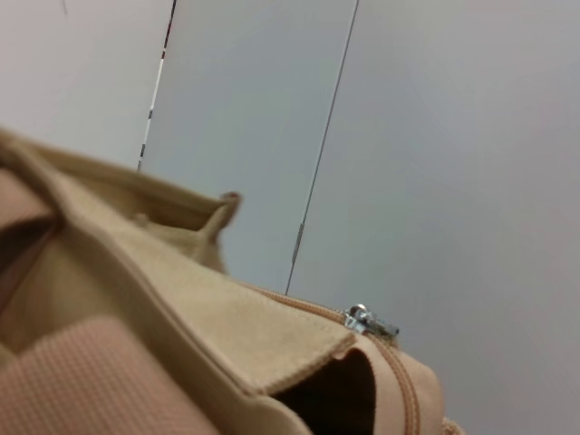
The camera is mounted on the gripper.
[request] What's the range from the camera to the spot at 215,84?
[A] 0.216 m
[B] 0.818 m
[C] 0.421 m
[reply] [B]
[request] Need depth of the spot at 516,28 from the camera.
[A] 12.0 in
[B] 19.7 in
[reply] [B]
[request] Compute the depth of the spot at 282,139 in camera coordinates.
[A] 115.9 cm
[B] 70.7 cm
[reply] [B]
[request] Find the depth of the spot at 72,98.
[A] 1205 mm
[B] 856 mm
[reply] [B]
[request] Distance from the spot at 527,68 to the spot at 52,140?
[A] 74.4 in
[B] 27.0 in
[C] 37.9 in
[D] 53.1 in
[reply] [B]
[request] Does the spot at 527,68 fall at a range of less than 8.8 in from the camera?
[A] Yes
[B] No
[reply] [B]
